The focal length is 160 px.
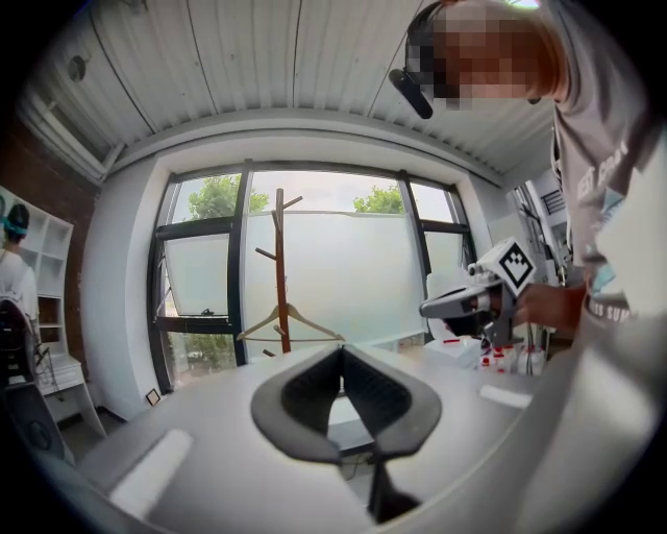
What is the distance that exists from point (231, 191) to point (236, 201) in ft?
0.934

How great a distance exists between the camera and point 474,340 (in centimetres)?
77.8

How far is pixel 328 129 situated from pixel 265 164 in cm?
72.6

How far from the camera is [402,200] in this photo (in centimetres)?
163.8

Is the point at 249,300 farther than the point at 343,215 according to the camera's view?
No

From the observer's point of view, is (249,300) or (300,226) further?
(300,226)

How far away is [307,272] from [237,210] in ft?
2.722

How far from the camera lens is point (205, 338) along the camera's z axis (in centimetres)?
107.0

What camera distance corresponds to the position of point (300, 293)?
127.4 centimetres

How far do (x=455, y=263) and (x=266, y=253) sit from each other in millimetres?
2108

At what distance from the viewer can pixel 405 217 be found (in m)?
1.575

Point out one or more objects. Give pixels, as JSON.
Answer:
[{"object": "bare wooden hanger", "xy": [290, 322]}]

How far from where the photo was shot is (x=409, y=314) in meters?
1.412

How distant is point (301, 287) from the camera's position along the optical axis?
1284 millimetres

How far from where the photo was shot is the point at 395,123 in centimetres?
128.6

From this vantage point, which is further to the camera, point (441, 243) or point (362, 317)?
point (441, 243)

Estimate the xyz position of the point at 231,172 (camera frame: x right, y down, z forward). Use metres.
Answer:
(-1.076, -0.962, 1.302)

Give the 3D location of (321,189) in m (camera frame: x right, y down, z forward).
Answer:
(-0.153, -0.785, 1.511)
